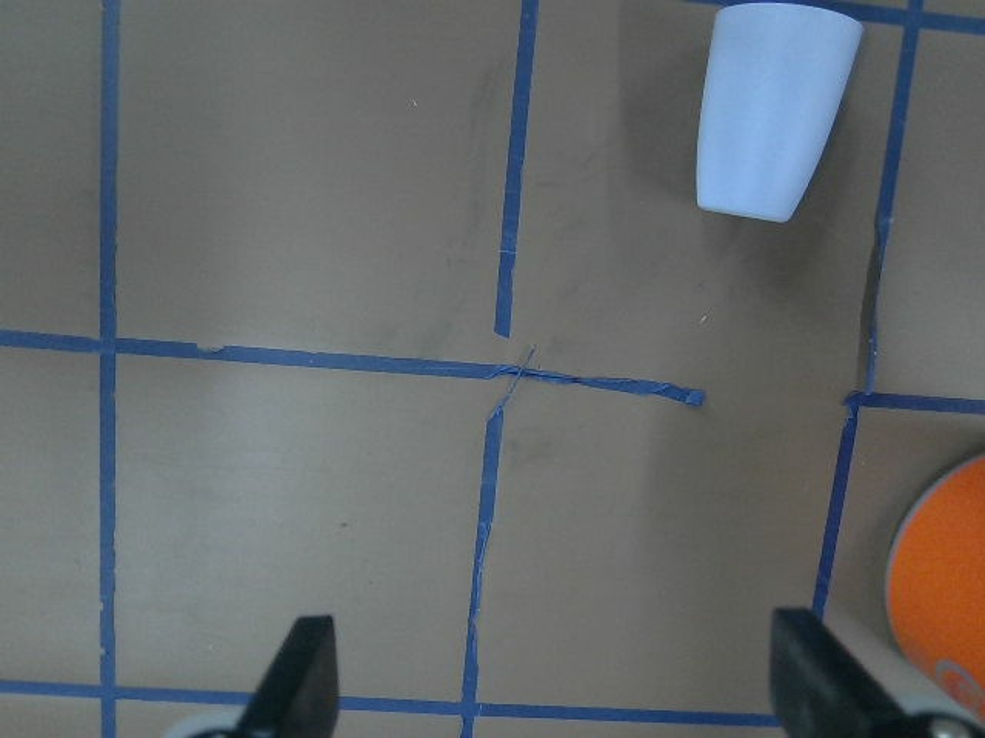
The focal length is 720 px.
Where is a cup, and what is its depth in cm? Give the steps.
Pixel: (773, 106)
Edges: (701, 97), (835, 122)
Apparent size = √((835 - 701)² + (122 - 97)²) = 136 px
True size ≈ 7.2 cm
Distance = focal length × true size / apparent size = 720 × 7.2 / 136 = 38.1 cm
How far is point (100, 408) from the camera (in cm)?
44.9
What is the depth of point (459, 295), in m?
0.450
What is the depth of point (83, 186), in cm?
42.7
